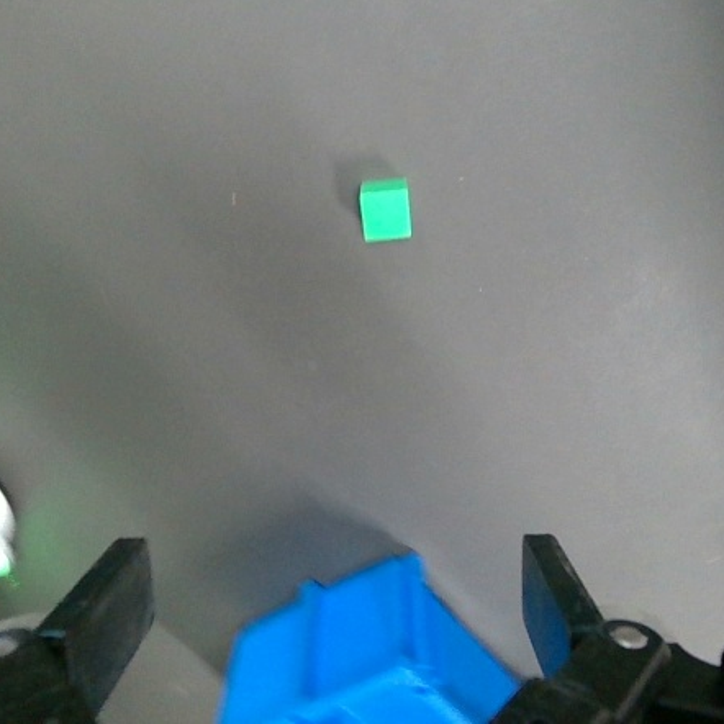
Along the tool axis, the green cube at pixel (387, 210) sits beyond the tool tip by 33 cm.
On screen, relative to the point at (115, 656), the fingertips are higher.
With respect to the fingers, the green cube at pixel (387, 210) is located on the right.
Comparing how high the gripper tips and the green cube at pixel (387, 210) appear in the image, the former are lower.
